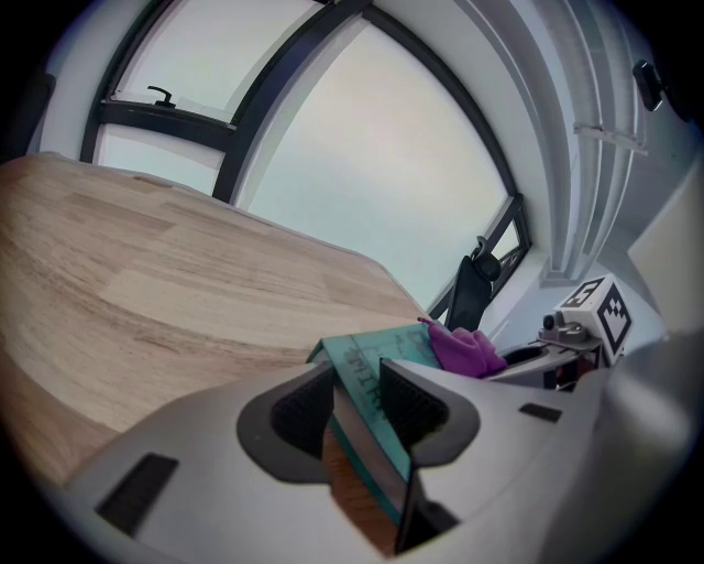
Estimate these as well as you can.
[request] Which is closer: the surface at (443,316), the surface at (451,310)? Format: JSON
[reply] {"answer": "surface at (451,310)"}
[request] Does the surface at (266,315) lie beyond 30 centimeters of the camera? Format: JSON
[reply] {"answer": false}
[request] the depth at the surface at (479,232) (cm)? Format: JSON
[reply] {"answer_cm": 108.7}
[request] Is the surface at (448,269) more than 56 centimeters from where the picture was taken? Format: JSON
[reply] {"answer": true}
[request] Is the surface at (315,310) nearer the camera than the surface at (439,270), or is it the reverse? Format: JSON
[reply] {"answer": "surface at (315,310)"}
